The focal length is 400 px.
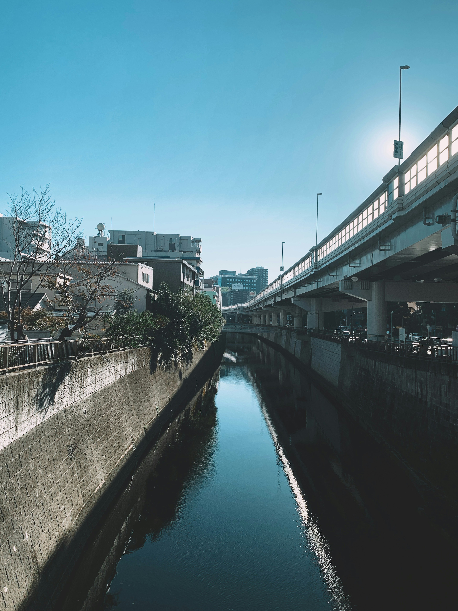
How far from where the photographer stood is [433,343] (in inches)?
818

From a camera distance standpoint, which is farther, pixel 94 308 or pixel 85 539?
pixel 94 308

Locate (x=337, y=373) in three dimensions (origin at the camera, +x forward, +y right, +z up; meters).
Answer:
(37.06, 10.19, -6.39)

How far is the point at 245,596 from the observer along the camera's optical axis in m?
11.5

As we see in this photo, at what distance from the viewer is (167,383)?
32.5 metres

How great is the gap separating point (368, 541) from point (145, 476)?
10289 mm

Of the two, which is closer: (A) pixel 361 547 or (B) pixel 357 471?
(A) pixel 361 547

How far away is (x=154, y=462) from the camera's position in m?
20.9

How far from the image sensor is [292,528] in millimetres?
15164

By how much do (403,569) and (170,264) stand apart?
4448 centimetres

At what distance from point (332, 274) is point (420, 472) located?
75.3ft

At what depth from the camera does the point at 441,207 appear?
17.5 m

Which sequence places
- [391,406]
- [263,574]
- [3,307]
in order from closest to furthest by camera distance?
1. [263,574]
2. [391,406]
3. [3,307]

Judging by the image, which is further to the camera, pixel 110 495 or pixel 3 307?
pixel 3 307

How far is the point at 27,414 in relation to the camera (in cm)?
1142

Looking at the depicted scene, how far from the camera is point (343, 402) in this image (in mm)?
33344

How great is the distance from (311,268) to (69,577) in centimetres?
3645

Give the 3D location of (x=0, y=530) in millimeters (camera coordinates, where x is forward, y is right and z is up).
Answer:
(9094, -5236, -5154)

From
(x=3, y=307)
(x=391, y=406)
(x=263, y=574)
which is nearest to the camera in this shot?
(x=263, y=574)

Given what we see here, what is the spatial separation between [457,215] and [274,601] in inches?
585

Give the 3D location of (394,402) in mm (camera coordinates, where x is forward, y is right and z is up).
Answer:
(22406, 9353, -5481)

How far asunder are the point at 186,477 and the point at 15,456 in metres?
10.8

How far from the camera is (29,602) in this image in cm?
952
